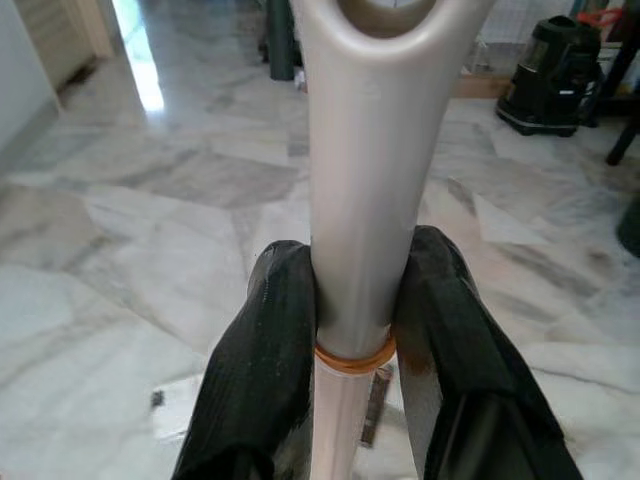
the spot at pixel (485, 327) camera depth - 0.064 m.
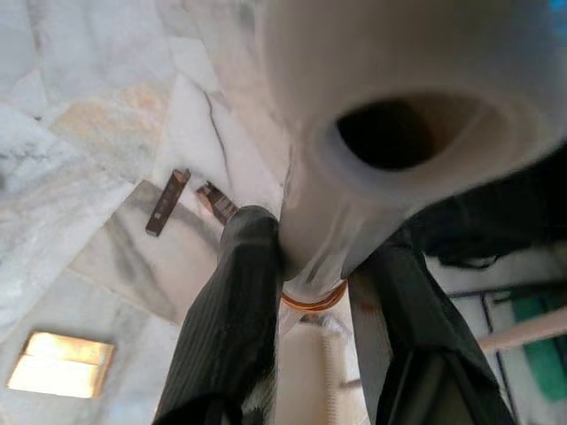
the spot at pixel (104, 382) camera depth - 0.622 m.
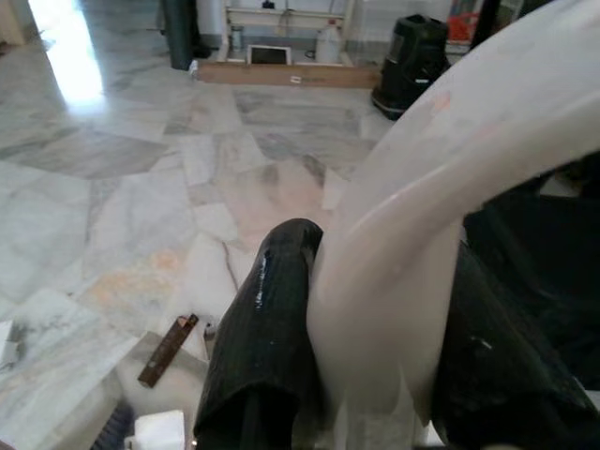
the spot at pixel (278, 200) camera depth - 1.204 m.
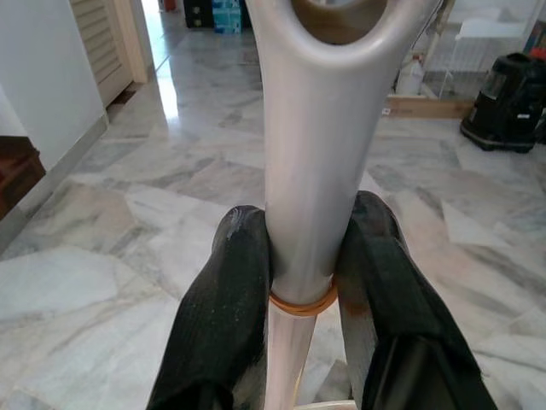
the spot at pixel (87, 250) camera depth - 1.112 m.
